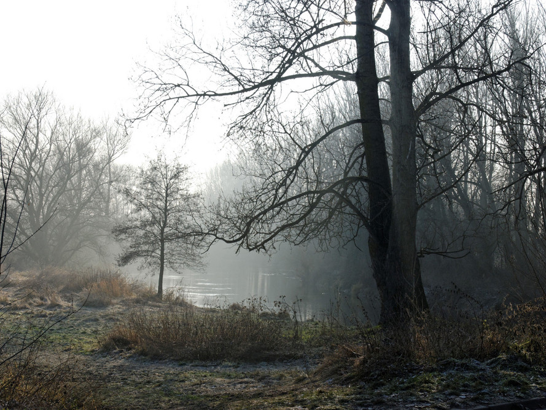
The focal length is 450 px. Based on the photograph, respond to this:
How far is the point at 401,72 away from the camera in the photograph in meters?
10.0

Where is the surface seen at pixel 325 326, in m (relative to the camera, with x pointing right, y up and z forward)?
(1.23, -2.86, 10.71)

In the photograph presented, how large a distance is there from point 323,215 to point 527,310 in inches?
263

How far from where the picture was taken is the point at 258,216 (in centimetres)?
997

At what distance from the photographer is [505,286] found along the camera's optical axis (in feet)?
65.2

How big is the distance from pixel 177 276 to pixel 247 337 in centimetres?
4170

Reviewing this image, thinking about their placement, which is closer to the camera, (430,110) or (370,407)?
(370,407)

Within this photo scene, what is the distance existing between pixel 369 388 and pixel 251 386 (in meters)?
2.06

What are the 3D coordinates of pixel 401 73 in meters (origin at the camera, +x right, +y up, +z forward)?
(2.83, 2.89, 9.99)

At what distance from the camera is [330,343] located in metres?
8.98

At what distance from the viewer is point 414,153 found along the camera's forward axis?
391 inches

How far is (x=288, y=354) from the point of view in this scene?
8848 millimetres

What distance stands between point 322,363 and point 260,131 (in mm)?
5417

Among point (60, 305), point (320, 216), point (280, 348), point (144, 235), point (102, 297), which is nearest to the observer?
point (280, 348)

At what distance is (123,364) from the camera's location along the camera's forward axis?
27.9 feet

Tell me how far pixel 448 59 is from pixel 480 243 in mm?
14743

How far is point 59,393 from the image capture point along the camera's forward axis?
5016mm

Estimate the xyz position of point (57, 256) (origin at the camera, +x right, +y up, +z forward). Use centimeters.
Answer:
(-1723, -407, 3596)

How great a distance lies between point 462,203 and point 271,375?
1918 cm

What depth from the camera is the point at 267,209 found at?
984cm

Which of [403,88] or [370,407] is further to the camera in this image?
[403,88]

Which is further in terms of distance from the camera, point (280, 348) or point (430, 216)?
point (430, 216)

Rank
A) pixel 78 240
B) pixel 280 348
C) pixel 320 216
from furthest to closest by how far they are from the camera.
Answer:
pixel 78 240
pixel 320 216
pixel 280 348
